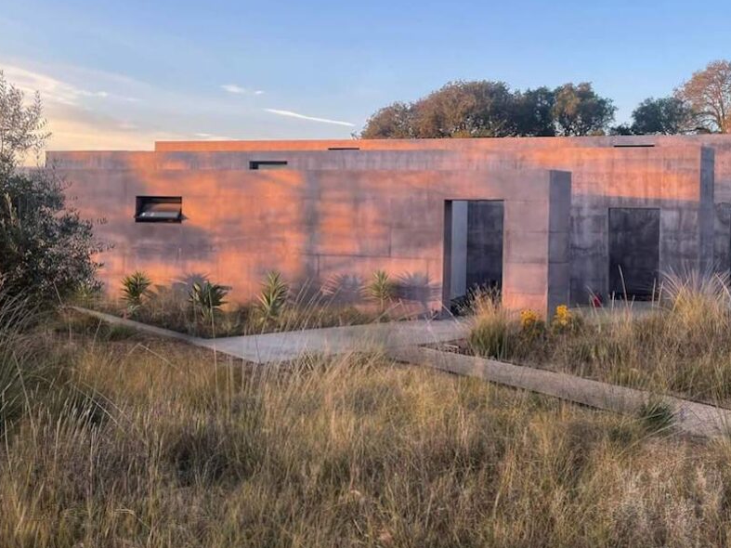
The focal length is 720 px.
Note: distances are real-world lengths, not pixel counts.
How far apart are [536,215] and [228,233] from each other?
5.92m

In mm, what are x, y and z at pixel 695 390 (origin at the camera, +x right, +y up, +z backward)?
(3018, -1068, -6441)

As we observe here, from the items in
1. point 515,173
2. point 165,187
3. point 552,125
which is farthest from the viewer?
point 552,125

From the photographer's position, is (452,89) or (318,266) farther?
(452,89)

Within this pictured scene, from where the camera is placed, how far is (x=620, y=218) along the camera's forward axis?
18.6m

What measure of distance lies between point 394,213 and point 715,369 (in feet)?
24.1

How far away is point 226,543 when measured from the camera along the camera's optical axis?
10.3 ft

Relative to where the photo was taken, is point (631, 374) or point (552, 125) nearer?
point (631, 374)

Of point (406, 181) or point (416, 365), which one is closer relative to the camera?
point (416, 365)

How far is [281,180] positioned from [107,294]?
424 centimetres

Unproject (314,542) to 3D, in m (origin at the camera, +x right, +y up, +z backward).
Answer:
(-0.22, -1.16, -3.13)

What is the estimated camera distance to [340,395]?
5.13m

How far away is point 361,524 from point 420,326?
8028 mm

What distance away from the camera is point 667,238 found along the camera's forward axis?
1526 cm

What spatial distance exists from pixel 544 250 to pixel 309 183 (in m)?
4.60

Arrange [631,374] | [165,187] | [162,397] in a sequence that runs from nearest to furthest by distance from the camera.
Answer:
[162,397] < [631,374] < [165,187]

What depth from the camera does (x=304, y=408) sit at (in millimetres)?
4887

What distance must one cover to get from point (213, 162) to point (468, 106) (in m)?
20.5

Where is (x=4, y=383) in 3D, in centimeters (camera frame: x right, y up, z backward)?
(-233, -71, -483)

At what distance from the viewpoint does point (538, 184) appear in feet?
39.4

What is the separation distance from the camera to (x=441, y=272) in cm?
1268

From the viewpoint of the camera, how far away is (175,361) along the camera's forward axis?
7168 mm

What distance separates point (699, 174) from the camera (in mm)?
14894
